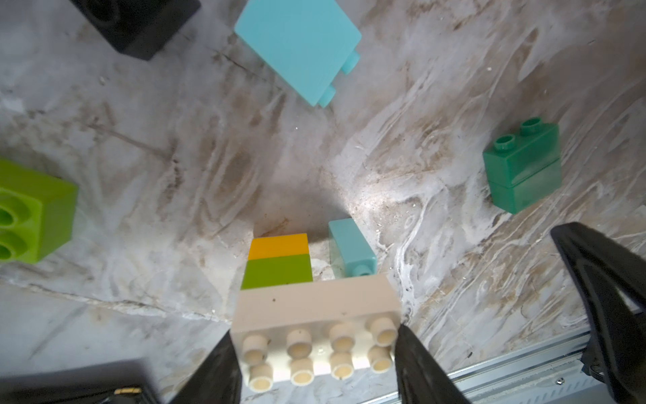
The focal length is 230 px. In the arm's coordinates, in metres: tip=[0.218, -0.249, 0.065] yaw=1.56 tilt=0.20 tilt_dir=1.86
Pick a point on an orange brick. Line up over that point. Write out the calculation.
Orange brick: pixel (279, 246)
Spot straight below the gripper: (319, 338)
Offset right in the image ≈ -0.014 m
Offset up in the image ≈ 0.020 m
Image right, in the arm's axes = (cos(yaw), sin(yaw)) = (cos(1.56), sin(1.56)) = (0.011, 1.000)
Image up, in the arm's axes = (-sin(yaw), cos(yaw)) = (-1.000, 0.011)
Move = offset right × image right + offset up × image up = -0.014 × (0.011, 1.000) + 0.020 × (-1.000, 0.011) = (-0.020, -0.014) m
Target = tip + move = (0.218, -0.249) + (-0.020, -0.014) = (0.198, -0.263) m
Distance to move = √((-0.020)² + (-0.014)²) = 0.024 m
Lined up before moving (within 0.02 m)? 0.024 ≥ 0.02, so no
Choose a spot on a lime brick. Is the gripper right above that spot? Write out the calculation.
Lime brick: pixel (277, 270)
Spot straight below the gripper: (319, 338)
Offset right in the image ≈ -0.015 m
Offset up in the image ≈ 0.018 m
Image right, in the arm's axes = (cos(yaw), sin(yaw)) = (cos(1.56), sin(1.56)) = (0.011, 1.000)
Image up, in the arm's axes = (-sin(yaw), cos(yaw)) = (-1.000, 0.011)
Move = offset right × image right + offset up × image up = -0.015 × (0.011, 1.000) + 0.018 × (-1.000, 0.011) = (-0.018, -0.015) m
Target = tip + move = (0.218, -0.249) + (-0.018, -0.015) = (0.200, -0.264) m
Distance to move = √((-0.018)² + (-0.015)²) = 0.023 m
Lined up (within 0.02 m)? 0.023 ≥ 0.02, so no
